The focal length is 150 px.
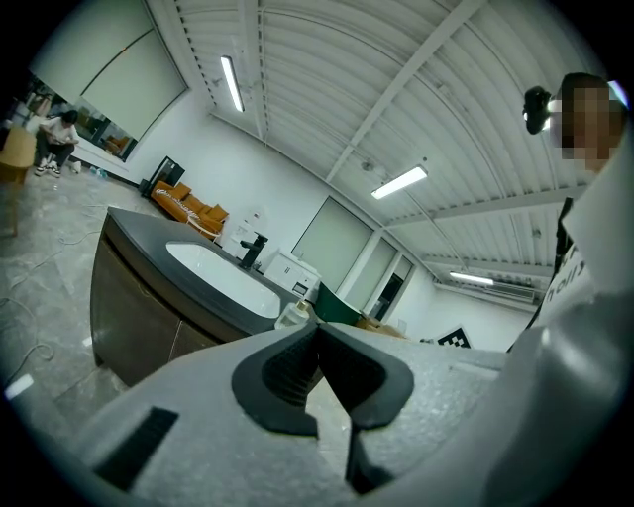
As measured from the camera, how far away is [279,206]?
348.6 cm

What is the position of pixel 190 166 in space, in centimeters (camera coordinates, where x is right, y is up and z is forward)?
(-329.7, 218.2, 288.3)

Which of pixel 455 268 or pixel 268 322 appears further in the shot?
pixel 455 268

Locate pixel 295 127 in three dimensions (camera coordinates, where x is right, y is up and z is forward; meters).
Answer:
(-0.447, 2.487, 2.492)

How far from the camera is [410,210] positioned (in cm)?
290.5

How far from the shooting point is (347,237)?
399.4 cm

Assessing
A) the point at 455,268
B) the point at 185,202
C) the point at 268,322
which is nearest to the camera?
the point at 268,322

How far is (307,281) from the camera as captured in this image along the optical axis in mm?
3108

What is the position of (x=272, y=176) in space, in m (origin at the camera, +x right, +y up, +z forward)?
(-1.114, 1.838, 3.409)

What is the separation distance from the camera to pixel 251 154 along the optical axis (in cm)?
324.3

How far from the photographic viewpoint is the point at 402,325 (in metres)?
3.941

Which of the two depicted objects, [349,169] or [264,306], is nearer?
[264,306]

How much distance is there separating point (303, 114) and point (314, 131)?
0.377 meters

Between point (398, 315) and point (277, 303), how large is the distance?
5.053 m

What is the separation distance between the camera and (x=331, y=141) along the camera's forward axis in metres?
2.411

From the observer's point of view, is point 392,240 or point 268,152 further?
point 392,240

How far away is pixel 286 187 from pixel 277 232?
1136 mm

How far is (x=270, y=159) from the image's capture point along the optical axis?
132.64 inches

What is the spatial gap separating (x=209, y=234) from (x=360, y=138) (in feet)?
10.381

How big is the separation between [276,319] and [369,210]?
3.868 metres

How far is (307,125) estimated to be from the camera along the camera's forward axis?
230.0 centimetres

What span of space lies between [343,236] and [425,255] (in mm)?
2763

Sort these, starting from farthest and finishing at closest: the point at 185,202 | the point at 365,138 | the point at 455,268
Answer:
the point at 455,268 → the point at 185,202 → the point at 365,138
